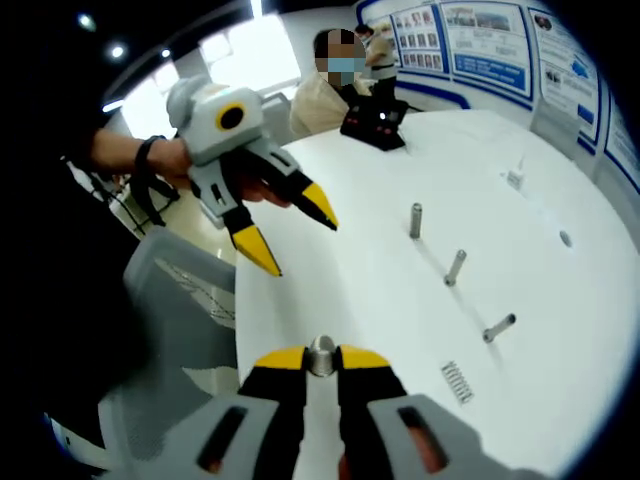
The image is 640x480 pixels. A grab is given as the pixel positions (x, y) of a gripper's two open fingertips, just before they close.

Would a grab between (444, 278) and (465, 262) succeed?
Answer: Yes

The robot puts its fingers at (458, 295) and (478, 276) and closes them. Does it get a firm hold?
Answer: No

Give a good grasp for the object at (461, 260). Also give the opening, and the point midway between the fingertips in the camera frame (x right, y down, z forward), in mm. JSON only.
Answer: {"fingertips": [[449, 256], [461, 283]], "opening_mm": 40, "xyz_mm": [155, 26, 211]}

